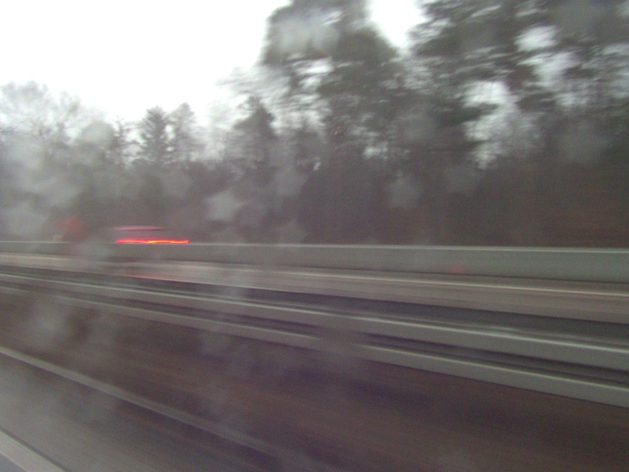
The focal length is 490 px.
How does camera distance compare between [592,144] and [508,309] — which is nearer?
[508,309]

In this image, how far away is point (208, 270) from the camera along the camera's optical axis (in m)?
4.80

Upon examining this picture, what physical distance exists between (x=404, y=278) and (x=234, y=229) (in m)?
1.77

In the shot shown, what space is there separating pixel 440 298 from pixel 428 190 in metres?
31.8

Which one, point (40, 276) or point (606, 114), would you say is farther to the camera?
point (606, 114)

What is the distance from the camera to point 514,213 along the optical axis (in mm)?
30472

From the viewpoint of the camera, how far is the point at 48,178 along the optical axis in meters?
66.6

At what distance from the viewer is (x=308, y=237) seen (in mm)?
4189

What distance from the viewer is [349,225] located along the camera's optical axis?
3.86 metres

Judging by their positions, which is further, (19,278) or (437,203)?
(437,203)

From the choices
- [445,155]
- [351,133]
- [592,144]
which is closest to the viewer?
[592,144]

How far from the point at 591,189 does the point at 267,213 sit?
2484 centimetres

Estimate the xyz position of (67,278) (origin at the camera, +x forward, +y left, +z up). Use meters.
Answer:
(6.84, 3.63, -0.61)

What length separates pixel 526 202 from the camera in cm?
2887

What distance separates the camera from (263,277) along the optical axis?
442cm

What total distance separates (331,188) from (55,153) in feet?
164

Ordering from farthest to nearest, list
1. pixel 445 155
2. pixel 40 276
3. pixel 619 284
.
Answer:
pixel 445 155
pixel 40 276
pixel 619 284

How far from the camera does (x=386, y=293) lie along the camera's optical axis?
398 centimetres

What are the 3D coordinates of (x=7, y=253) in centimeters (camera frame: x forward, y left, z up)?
(764, 512, -30)

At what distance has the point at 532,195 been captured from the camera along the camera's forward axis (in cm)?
2963

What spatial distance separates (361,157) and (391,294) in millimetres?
29825

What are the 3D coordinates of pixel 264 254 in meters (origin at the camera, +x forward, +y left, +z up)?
(4.47, 0.47, -0.17)

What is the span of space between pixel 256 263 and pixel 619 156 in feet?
76.6
